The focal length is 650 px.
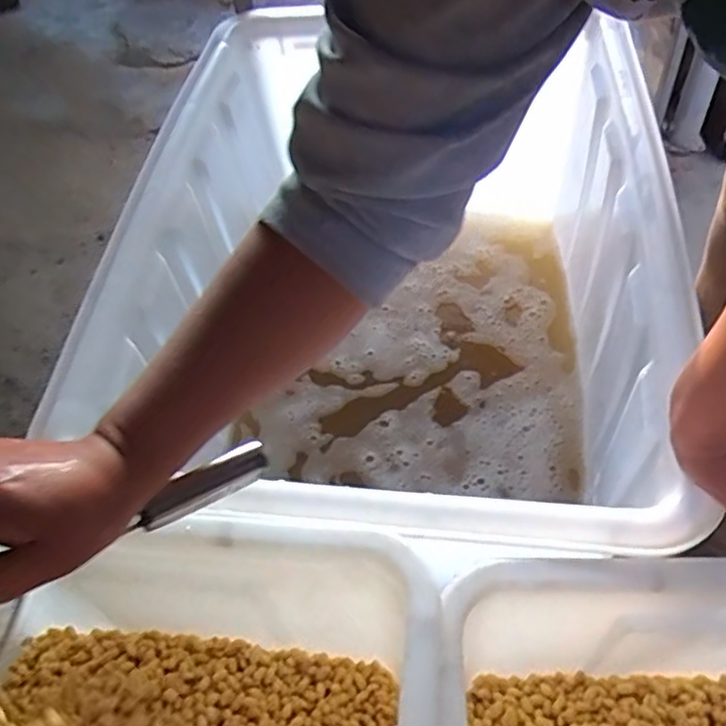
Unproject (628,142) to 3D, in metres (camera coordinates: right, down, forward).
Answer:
(0.307, -0.255, 0.736)

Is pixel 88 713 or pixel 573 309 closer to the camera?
pixel 88 713

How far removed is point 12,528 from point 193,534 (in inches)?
7.41

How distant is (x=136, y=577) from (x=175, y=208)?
0.49 metres

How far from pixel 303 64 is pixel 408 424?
61.5 cm

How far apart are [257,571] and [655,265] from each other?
1.532 feet

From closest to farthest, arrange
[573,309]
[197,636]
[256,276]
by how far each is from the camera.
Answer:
[256,276], [197,636], [573,309]

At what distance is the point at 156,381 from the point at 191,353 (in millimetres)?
26

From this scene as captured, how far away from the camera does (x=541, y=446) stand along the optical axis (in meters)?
0.92

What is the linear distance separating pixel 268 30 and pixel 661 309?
30.22 inches

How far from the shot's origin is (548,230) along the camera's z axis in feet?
3.93

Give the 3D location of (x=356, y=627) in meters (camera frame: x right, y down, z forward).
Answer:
(-0.005, 0.225, 0.552)

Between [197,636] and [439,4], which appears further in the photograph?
[197,636]

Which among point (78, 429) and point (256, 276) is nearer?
point (256, 276)

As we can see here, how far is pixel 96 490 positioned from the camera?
0.36 meters

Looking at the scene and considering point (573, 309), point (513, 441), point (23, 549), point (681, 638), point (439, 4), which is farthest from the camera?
point (573, 309)

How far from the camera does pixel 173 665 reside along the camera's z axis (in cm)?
58.1

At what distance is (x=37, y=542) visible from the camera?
0.33 meters

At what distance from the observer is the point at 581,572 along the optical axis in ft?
1.52

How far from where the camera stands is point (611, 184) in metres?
0.79

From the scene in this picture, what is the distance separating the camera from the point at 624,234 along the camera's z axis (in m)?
0.71

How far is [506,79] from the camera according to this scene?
0.34m

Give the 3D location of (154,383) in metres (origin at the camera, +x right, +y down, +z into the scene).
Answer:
(-0.123, 0.012, 0.388)
